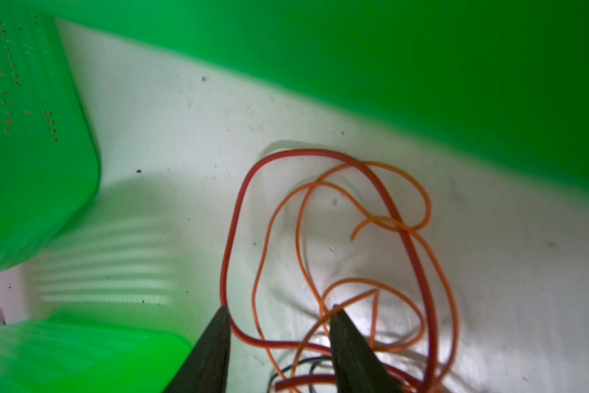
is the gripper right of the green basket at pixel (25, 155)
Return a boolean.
True
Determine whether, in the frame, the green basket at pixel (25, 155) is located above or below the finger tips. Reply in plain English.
The green basket at pixel (25, 155) appears above the finger tips in the frame.
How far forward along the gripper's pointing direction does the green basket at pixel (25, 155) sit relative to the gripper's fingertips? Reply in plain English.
Approximately 8.3 cm.
